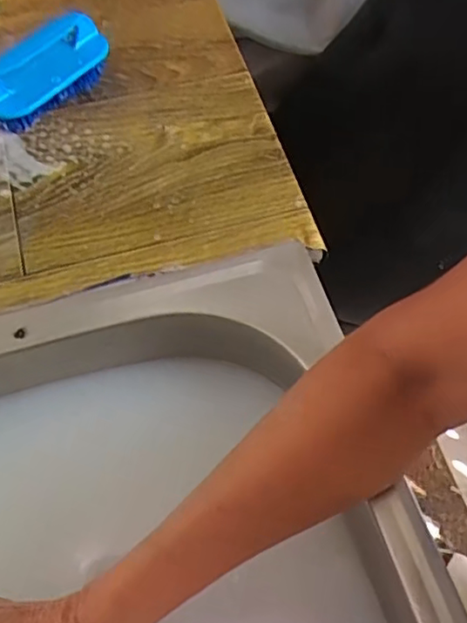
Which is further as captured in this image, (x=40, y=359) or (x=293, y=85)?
(x=293, y=85)

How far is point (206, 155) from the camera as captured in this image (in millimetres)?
512

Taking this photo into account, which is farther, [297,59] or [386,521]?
[297,59]

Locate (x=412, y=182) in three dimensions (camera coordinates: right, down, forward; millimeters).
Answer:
(232, -166, 787)

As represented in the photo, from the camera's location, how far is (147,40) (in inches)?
23.64

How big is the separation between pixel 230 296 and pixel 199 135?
168mm

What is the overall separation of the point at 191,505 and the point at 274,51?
40.34 inches

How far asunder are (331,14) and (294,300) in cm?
83.7

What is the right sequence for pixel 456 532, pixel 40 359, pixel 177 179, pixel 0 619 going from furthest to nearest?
pixel 456 532
pixel 177 179
pixel 40 359
pixel 0 619

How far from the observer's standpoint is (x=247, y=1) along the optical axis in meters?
1.089

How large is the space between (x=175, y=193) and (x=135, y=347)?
5.03 inches

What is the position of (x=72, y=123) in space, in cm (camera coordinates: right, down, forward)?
(-13.8, -16.1, 54.1)

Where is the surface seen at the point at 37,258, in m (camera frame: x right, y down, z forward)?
(-0.144, -0.039, 0.459)

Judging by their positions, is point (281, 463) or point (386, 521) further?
point (386, 521)

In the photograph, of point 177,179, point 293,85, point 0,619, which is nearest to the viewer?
point 0,619

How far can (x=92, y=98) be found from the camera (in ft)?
1.825

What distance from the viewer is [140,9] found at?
0.634 meters

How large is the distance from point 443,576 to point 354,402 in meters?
0.116

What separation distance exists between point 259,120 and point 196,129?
0.054m

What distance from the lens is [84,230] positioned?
473 millimetres

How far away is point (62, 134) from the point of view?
0.532 m

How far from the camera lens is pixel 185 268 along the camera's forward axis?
1.464ft

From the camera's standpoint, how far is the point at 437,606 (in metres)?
0.319
